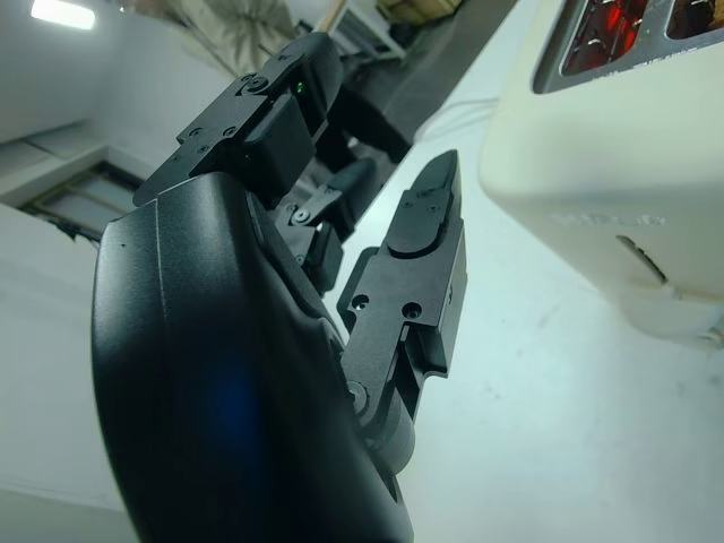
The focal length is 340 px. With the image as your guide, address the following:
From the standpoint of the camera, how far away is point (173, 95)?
9.751ft

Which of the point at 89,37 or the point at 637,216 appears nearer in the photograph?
the point at 637,216

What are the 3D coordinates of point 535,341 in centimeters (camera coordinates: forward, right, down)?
(24.4, 13.3, 5.7)

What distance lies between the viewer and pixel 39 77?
2.363 meters

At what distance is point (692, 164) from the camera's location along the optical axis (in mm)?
82

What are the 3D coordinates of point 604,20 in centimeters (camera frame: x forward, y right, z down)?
(14.0, 10.7, -10.3)

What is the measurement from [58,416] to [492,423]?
1.827m

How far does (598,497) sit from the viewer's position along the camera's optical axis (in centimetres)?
18.4

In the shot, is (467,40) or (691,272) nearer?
(691,272)

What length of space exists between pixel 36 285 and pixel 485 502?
2.279 metres

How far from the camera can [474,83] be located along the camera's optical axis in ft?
1.367

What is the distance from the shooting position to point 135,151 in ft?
10.748

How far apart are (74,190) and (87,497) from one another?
2557 mm

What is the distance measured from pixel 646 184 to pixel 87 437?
1.918 m

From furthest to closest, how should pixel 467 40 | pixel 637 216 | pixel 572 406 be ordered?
pixel 467 40 > pixel 572 406 > pixel 637 216

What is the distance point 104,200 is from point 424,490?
11.666 ft

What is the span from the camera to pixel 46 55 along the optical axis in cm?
229.4

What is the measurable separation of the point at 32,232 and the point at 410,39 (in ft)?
9.083

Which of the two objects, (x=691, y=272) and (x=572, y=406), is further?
(x=572, y=406)

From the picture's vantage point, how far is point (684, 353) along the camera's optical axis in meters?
0.181

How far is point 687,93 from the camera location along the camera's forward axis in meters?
0.088

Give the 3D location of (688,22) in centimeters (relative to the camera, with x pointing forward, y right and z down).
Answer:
(10.3, 10.9, -7.8)

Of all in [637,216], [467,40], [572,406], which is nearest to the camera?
[637,216]
